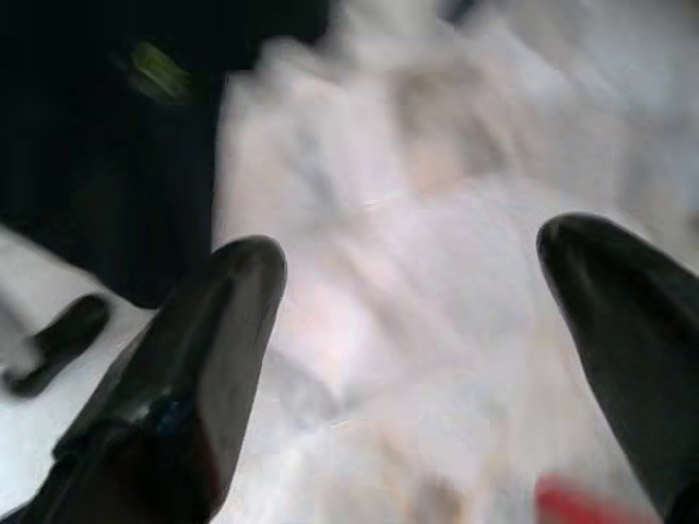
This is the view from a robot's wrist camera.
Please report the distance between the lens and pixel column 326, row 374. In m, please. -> From the viewpoint of this photo, pixel column 326, row 374 is 0.744 meters away.
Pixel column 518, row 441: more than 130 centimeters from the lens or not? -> no
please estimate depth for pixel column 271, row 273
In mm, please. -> In this image, the depth of pixel column 271, row 273 is roughly 92 millimeters.
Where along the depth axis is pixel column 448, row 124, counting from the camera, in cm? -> Along the camera's viewing axis, pixel column 448, row 124 is 89.0 centimeters out.
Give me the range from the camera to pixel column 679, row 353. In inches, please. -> The depth of pixel column 679, row 353 is 2.5 inches.
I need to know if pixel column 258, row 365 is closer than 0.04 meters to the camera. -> no
